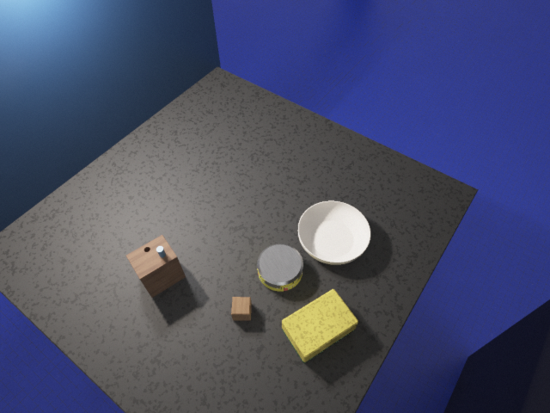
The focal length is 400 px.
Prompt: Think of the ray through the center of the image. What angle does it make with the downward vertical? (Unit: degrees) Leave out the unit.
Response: 35

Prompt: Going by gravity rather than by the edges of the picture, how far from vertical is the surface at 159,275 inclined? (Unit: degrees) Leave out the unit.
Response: 0

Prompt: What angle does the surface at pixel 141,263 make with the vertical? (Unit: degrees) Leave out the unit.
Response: 90

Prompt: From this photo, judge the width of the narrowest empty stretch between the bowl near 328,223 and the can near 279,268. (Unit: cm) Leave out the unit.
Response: 1.4

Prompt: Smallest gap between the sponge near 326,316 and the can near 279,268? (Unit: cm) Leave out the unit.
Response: 5.1

